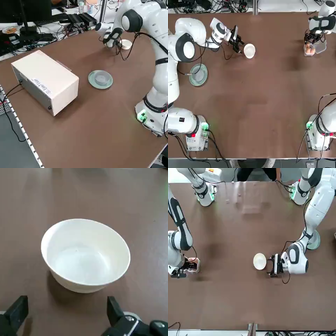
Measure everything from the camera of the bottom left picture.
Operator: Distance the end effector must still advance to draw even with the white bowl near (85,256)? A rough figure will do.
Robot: I'd say 8 cm.
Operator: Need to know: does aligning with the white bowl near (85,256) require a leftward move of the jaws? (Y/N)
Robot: N
